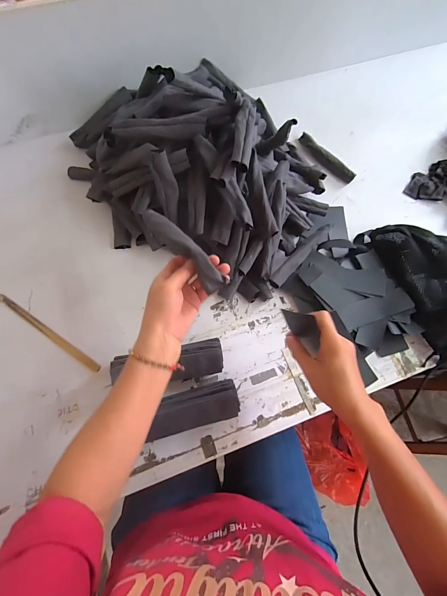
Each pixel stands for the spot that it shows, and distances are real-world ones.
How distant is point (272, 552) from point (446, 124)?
103.8 cm

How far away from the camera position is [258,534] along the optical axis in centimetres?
32.8

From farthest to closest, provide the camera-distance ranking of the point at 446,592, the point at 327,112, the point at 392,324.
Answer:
the point at 327,112, the point at 392,324, the point at 446,592

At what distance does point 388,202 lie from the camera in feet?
2.202

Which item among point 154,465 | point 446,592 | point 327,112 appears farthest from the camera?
point 327,112

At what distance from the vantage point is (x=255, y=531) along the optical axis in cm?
33.5

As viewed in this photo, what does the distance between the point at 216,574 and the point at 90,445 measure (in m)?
0.177

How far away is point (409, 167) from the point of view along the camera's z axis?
0.714 meters

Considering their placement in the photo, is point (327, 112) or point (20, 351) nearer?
point (20, 351)

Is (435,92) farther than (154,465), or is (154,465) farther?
(435,92)

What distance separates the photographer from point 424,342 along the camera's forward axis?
0.543m

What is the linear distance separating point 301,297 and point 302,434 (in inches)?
27.35

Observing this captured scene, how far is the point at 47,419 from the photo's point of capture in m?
0.490

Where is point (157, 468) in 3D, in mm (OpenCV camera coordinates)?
(-109, 284, 464)

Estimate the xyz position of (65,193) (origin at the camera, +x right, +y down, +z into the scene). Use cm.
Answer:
(-38.1, -25.3, 67.4)

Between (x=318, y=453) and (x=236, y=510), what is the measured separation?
0.730 metres

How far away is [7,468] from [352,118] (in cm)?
110.8

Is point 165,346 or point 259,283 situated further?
point 259,283

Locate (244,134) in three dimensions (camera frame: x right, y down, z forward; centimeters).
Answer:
(3.5, -27.9, 47.7)

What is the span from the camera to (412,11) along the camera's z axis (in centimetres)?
106.5

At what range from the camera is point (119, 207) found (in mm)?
601

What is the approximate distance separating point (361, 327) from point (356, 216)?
0.282 m

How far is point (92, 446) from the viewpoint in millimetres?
315
